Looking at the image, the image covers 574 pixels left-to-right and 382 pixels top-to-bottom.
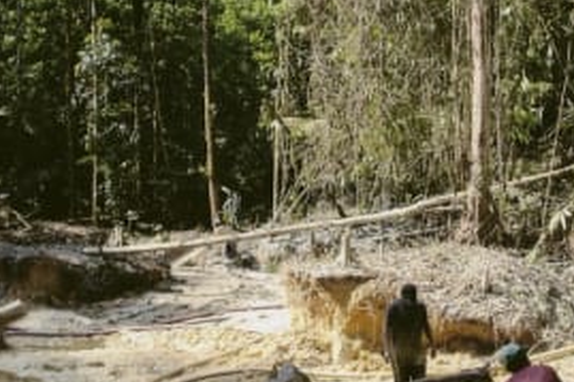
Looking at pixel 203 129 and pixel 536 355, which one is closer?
pixel 536 355

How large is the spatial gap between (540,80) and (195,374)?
23.5 ft

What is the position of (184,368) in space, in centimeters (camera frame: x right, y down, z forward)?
(-94, 164, 953)

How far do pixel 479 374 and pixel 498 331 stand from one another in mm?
2510

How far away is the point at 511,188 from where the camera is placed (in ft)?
41.4

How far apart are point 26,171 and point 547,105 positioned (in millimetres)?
11253

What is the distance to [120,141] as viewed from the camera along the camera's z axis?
19.6 metres

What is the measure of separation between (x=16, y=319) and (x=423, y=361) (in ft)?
19.9

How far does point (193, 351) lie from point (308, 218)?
4532mm

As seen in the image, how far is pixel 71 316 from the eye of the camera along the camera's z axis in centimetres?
1224

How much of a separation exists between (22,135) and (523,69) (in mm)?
11164

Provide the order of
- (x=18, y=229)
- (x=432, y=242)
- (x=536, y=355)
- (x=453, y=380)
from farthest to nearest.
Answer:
(x=18, y=229)
(x=432, y=242)
(x=536, y=355)
(x=453, y=380)

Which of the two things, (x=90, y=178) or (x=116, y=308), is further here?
(x=90, y=178)

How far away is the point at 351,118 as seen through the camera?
1354cm

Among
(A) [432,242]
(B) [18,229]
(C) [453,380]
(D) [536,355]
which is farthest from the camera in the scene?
(B) [18,229]

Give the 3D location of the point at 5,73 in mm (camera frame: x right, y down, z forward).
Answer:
(-5585, -2353, 20188)

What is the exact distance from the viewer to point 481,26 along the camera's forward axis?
34.7 feet

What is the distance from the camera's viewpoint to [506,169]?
12.8 m

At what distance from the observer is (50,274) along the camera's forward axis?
44.0ft

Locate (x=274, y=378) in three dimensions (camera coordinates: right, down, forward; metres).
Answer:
(-0.07, 1.12, 6.10)

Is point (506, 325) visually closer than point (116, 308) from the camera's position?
Yes

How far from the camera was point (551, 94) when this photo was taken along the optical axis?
45.2 feet

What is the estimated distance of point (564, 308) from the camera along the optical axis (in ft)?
29.3
